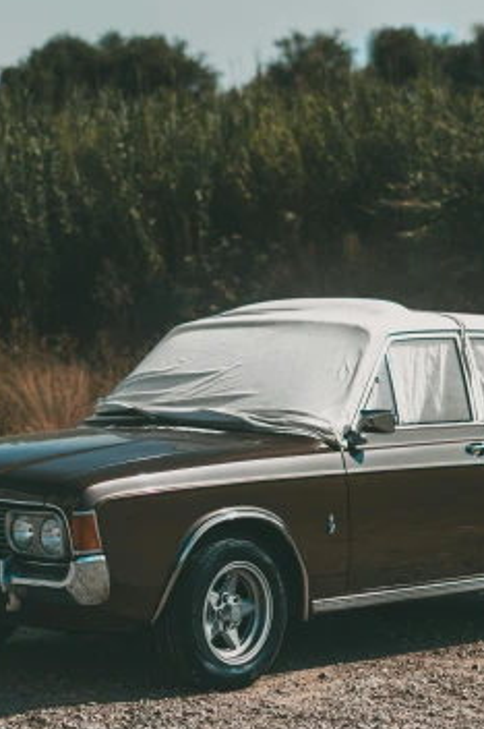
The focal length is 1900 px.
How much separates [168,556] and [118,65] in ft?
149

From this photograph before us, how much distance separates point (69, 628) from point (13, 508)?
553 mm

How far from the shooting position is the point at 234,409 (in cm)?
908

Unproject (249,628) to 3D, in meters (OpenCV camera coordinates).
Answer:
(0.03, 1.15, 8.34)

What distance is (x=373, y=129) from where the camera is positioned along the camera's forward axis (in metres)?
23.5

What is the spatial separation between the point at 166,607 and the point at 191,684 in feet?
1.23

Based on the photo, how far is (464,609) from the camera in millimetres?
10705

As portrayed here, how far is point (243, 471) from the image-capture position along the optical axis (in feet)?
27.0

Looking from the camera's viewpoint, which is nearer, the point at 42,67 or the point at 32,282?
the point at 32,282

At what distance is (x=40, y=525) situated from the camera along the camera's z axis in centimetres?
787

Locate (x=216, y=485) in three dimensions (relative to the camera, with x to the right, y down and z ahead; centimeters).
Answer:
(-11, 52, 810)

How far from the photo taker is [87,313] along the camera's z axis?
945 inches

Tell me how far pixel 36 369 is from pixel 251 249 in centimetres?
469

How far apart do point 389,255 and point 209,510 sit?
581 inches

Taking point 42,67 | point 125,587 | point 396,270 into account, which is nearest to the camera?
point 125,587

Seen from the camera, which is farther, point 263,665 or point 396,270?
point 396,270

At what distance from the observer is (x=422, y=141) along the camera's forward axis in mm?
21654

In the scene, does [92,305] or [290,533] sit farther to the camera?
[92,305]

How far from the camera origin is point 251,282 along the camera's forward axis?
74.9 feet

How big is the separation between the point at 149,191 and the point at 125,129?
43.2 inches

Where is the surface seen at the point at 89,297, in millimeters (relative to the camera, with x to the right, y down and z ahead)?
(-1938, -859, 24209)

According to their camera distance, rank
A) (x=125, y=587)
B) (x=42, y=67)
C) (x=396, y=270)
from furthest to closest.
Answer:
(x=42, y=67) → (x=396, y=270) → (x=125, y=587)

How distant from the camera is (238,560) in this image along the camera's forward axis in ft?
26.9
